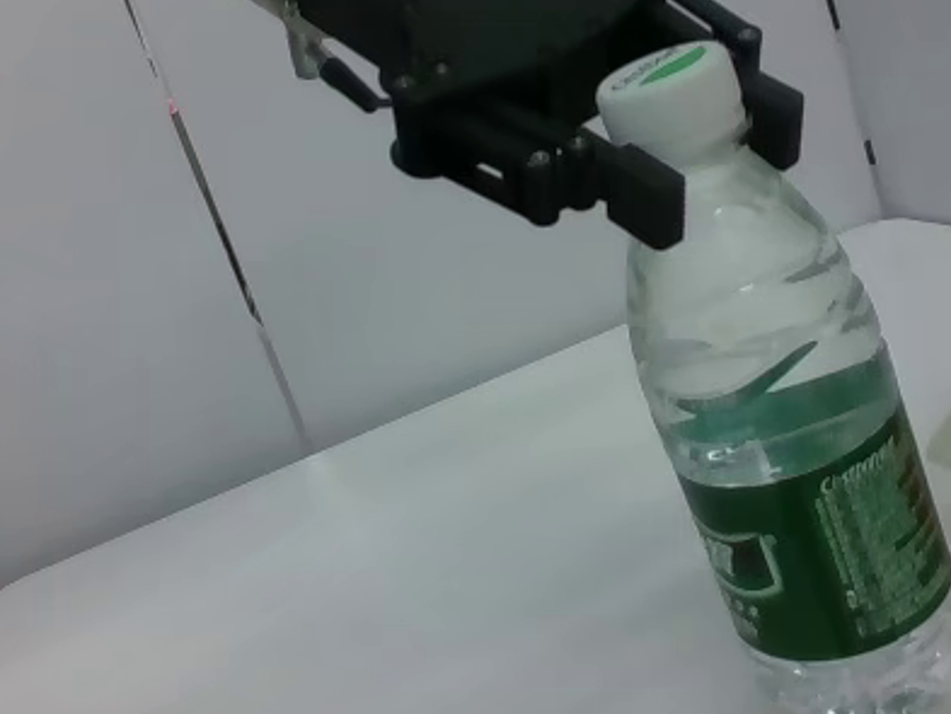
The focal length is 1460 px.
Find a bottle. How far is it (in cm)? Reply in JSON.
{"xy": [761, 354], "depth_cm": 36.0}
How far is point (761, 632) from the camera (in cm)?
38.9
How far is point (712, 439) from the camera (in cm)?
37.1
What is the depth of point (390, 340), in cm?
88.3
